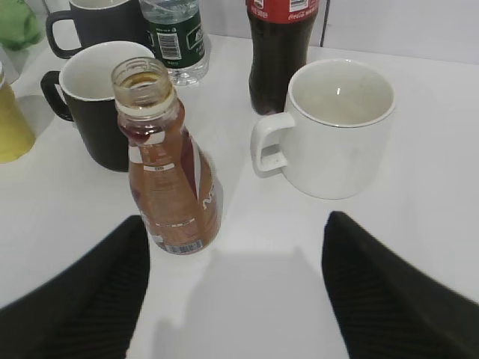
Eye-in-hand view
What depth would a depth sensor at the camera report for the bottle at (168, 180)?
21 cm
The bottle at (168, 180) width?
4 cm
